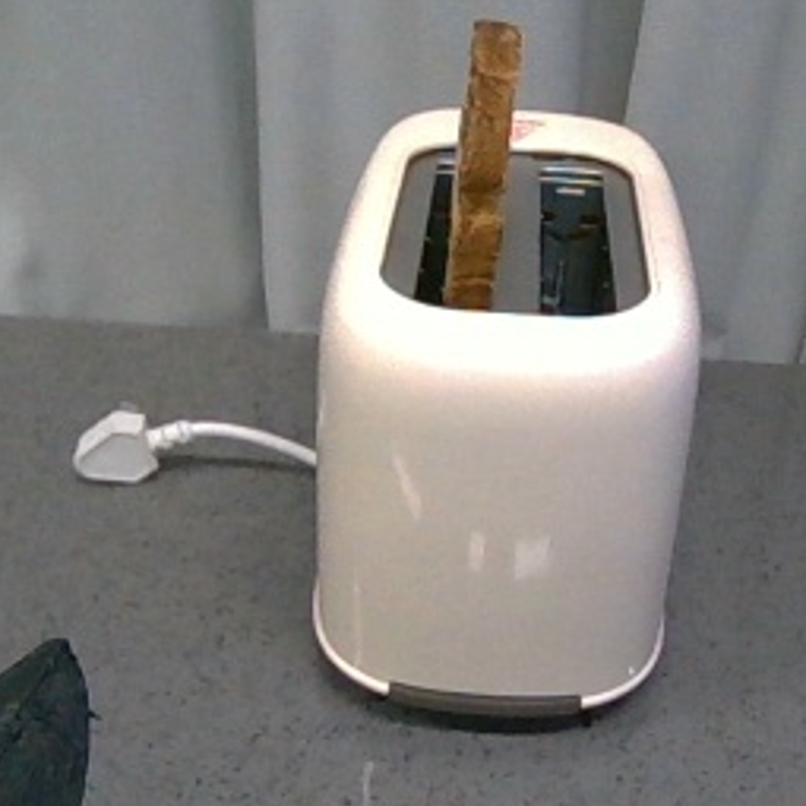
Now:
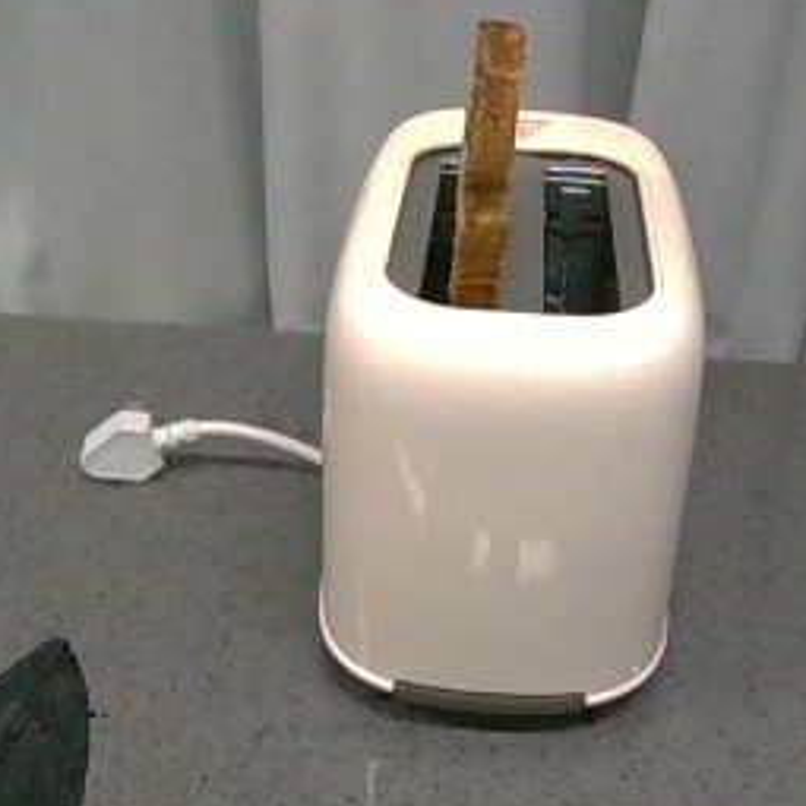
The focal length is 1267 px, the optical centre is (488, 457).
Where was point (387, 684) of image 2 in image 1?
[382, 686]
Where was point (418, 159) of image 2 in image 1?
[413, 160]
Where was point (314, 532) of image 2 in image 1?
[309, 534]
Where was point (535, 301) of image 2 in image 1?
[530, 302]
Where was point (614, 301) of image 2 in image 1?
[610, 302]
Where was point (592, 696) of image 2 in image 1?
[588, 698]
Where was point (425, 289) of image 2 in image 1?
[419, 290]
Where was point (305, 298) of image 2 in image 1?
[299, 299]
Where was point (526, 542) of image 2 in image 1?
[521, 543]
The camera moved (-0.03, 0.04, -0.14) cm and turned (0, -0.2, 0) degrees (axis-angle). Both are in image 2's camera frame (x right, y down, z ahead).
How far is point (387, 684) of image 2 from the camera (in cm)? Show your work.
Same point in image 1: (382, 686)
Lens distortion: small
With the camera's turn undone = (382, 686) rotated by (0, 0.2, 0) degrees = (386, 686)
Parallax in y = 686 − 684 = 2 px, too small to triangulate
Estimated depth ≈ 46.5 cm
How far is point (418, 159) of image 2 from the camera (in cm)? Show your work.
Same point in image 1: (413, 160)
Lens distortion: small
With the camera's turn undone = (413, 160) rotated by (0, 0.2, 0) degrees = (417, 160)
Parallax in x = 417 − 418 = -1 px, too small to triangulate
Estimated depth ≈ 49.7 cm
